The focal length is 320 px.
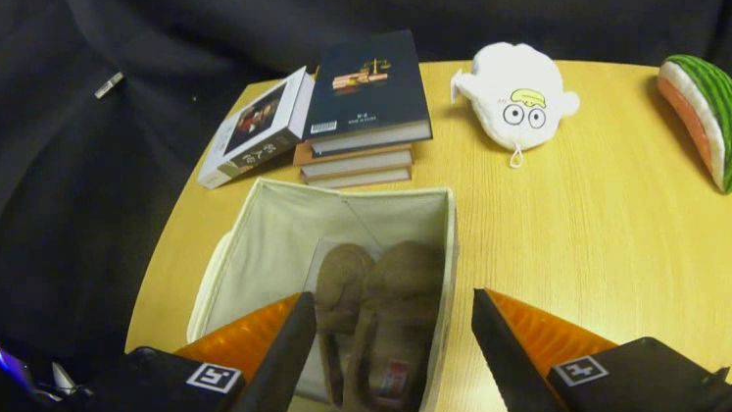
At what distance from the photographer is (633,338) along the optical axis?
25.1 centimetres

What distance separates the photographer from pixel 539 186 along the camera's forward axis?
0.409 meters

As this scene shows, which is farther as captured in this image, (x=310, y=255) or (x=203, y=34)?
(x=203, y=34)

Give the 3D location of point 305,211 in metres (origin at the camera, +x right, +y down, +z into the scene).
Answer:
(-0.064, 0.007, 0.333)

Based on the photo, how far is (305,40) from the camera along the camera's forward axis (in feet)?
2.169

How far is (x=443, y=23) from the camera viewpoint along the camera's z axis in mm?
587

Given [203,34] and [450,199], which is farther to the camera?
[203,34]

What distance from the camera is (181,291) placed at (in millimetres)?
492

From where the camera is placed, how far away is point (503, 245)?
38.4 cm

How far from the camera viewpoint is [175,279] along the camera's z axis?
20.13 inches

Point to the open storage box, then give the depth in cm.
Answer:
(229, 258), 28.3 cm

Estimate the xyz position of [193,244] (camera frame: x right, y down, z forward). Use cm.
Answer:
(-32.4, 9.1, 54.1)

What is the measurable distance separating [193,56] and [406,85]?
0.649m

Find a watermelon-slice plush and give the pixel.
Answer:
[715,115]

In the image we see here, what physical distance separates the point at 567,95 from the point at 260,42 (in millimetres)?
691

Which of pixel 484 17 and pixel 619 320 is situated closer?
pixel 619 320

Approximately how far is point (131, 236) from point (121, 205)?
11.0 cm

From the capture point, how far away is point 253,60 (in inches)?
27.92

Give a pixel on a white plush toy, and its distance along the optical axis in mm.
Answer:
(514, 95), 382 mm

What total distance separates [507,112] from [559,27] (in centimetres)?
42.5
